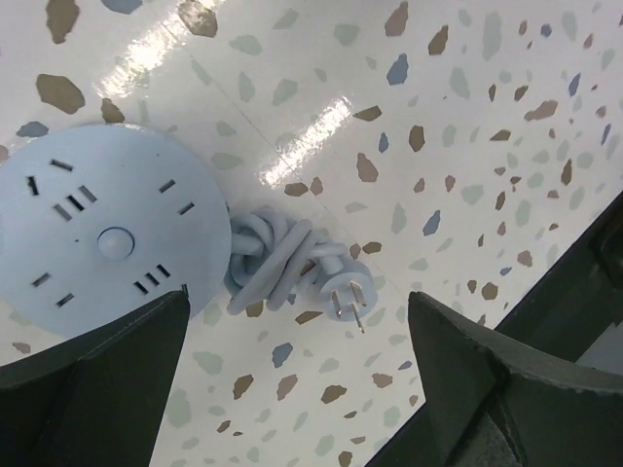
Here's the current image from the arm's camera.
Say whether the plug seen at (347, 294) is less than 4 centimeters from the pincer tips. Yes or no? no
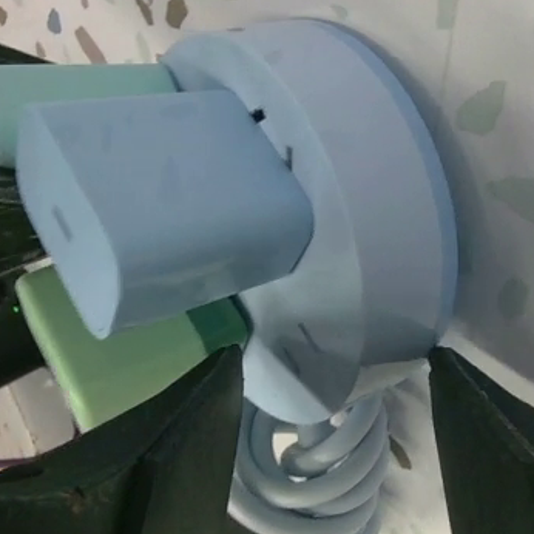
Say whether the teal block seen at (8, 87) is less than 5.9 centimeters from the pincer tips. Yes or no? no
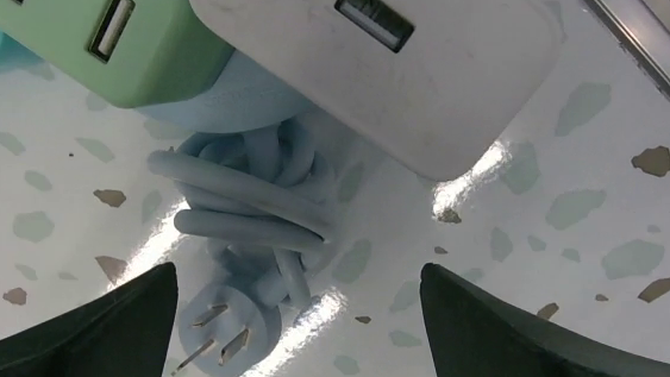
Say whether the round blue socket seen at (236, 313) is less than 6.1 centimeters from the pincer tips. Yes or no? yes
